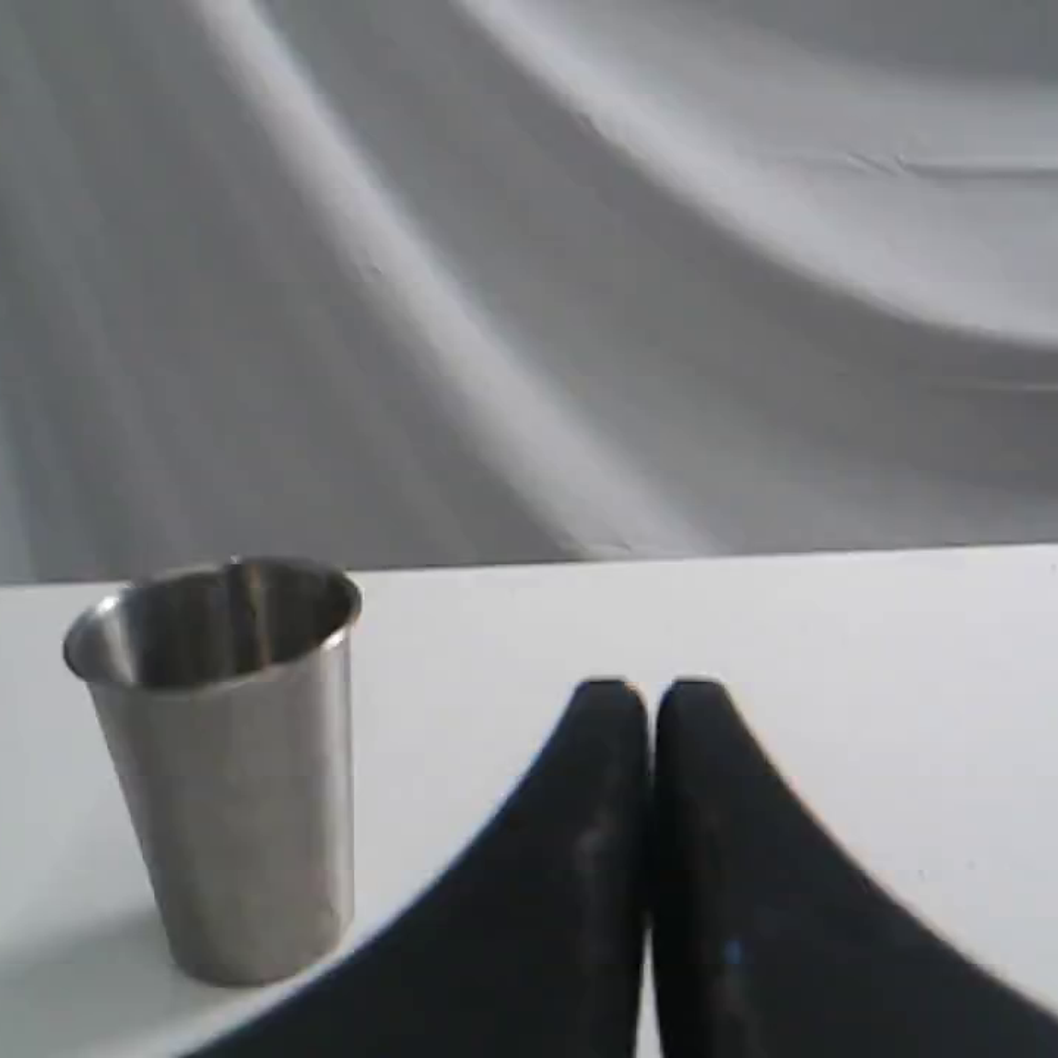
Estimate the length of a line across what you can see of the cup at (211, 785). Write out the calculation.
Physical size ≈ 13.7 cm
Edges: (211, 566), (211, 982)
Apparent size = 982 - 566 = 416 px
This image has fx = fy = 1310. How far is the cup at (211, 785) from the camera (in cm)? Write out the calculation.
Depth = focal length · physical size / apparent size = 1310 · 13.7 / 416 = 43.1 cm
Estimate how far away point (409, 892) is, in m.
0.48
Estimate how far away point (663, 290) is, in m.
1.30
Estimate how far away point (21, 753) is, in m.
0.56
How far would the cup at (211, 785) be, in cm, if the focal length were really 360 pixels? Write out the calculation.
Depth = focal length · physical size / apparent size = 360 · 13.7 / 416 = 11.9 cm
